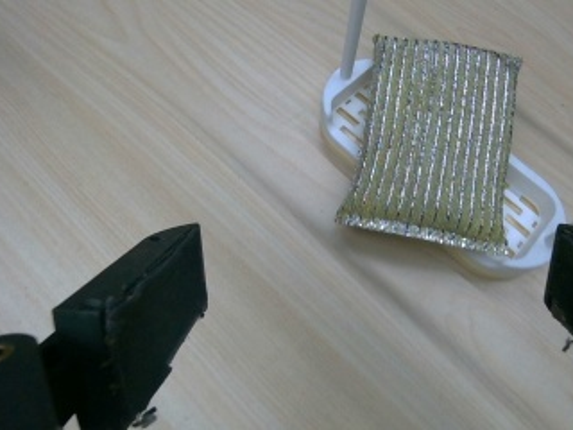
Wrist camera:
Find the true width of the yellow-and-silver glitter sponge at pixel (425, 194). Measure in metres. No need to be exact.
0.09 m

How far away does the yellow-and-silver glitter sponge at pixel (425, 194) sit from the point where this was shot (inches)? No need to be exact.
8 in

